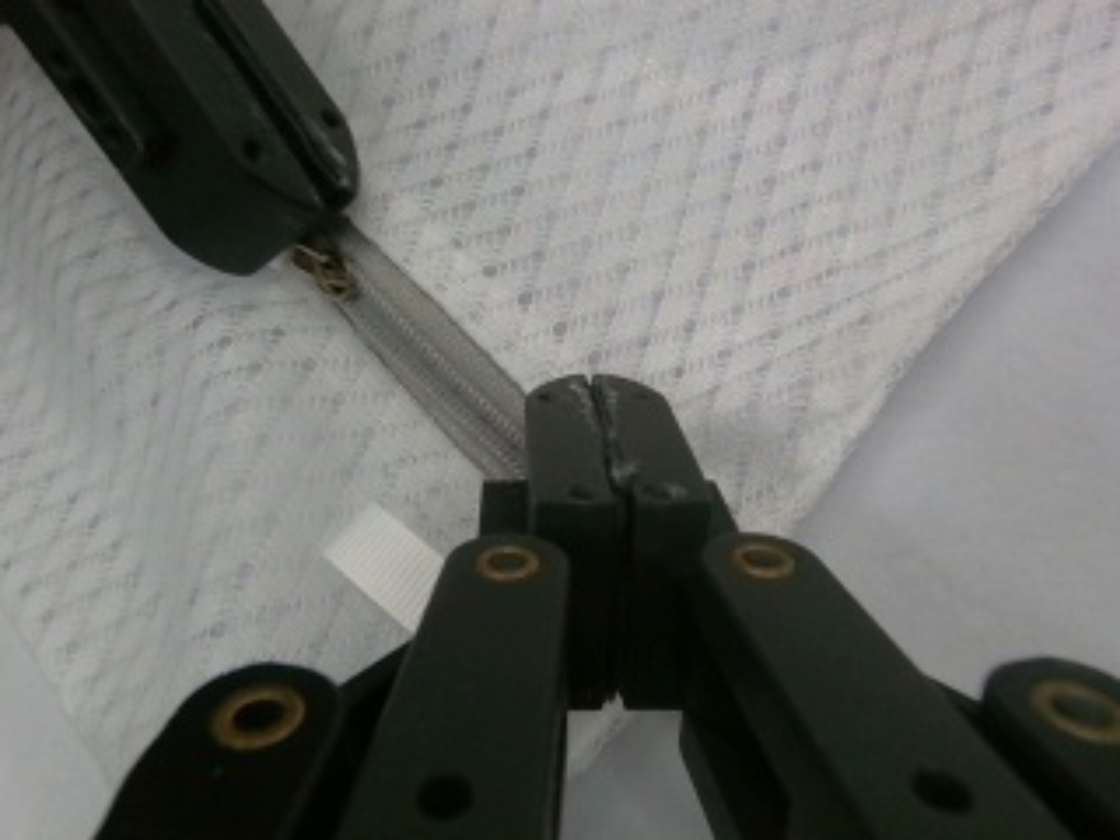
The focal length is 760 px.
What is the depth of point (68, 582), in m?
0.121
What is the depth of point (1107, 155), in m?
0.118
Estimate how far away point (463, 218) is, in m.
0.134
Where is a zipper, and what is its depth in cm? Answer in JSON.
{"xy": [435, 358], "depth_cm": 12.1}
